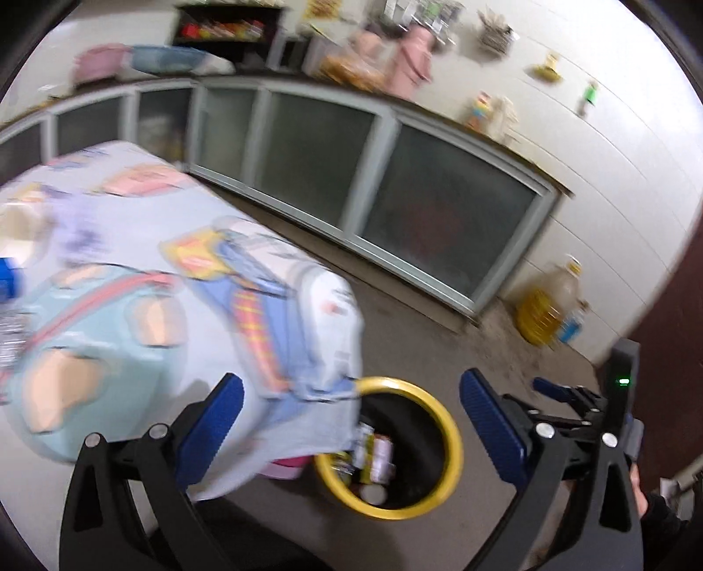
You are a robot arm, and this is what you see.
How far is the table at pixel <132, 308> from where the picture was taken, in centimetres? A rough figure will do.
14 centimetres
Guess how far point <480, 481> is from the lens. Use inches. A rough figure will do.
25 inches
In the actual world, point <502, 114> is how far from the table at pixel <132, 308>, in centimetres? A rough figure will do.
125 centimetres
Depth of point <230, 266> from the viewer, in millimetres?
208 millimetres
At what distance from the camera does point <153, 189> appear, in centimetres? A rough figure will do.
27 centimetres
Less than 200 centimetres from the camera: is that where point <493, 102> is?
yep
